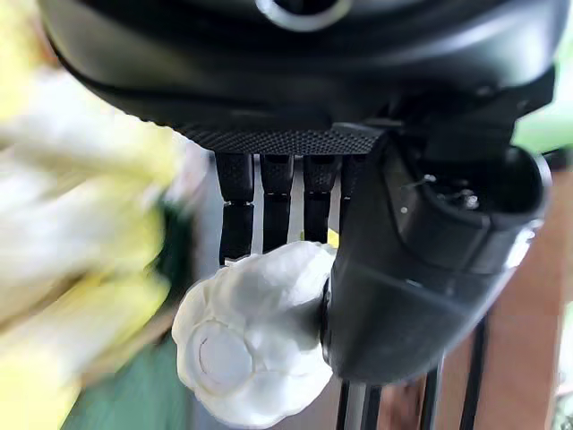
Seen from the camera, the point at 477,272 lies at a depth of 0.048 m.
Ranking the point at 277,177 and the point at 348,156 by depth, the farther comes out as the point at 277,177.
Relative to the point at 396,129, the point at 319,179 is further back by 0.090 m.
In the real scene, the point at 269,397 and the point at 193,322 are separated by 0.037 m, point to point.
